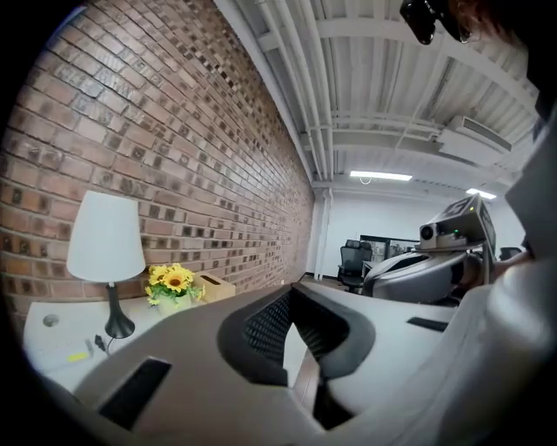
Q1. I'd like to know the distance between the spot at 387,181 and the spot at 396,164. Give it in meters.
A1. 0.63 m

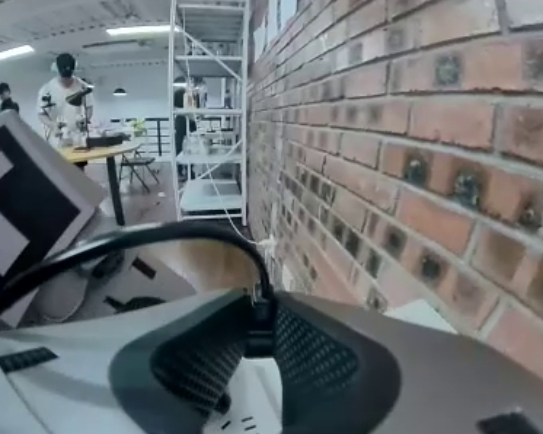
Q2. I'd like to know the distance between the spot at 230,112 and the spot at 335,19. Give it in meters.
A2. 1.39 m

